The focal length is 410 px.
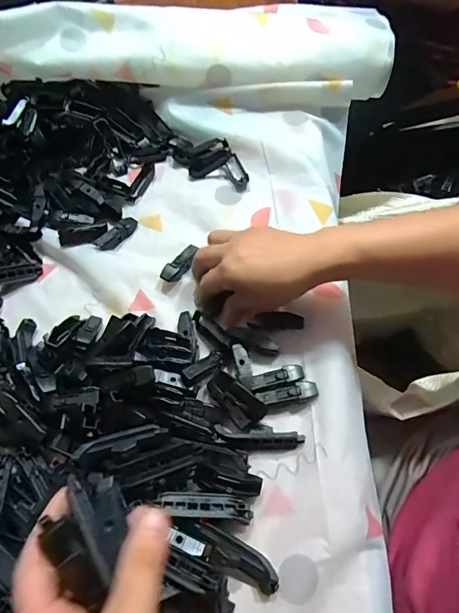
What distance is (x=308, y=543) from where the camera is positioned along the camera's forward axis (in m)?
0.305

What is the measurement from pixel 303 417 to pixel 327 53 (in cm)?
43.0

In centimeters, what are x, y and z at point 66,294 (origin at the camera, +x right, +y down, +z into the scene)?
(-17.3, -1.2, 43.6)

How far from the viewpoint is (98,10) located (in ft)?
1.586

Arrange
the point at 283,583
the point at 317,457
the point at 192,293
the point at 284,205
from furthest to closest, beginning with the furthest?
the point at 284,205 > the point at 192,293 > the point at 317,457 > the point at 283,583

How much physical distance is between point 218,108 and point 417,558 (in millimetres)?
519

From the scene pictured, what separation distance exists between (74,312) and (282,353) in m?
0.219

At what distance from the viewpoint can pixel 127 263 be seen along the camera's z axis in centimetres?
44.5

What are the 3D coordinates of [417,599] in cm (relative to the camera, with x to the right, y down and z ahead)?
(14.3, 22.3, 31.2)

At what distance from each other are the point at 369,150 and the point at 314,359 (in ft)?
2.504

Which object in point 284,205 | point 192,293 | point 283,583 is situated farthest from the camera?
point 284,205

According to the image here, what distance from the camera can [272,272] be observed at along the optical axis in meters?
0.340

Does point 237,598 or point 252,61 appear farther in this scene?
point 252,61

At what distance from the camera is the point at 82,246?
0.451m

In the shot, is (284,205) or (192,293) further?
(284,205)

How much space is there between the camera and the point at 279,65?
1.619 feet

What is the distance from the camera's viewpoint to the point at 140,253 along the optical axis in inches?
17.90

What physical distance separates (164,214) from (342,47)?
29.6cm

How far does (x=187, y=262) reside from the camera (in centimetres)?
42.9

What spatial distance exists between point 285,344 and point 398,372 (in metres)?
0.466

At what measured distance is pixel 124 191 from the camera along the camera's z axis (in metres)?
0.485

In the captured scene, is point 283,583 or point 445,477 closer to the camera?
point 283,583

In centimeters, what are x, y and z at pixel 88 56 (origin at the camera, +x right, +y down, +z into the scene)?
(-16.9, -29.9, 49.2)
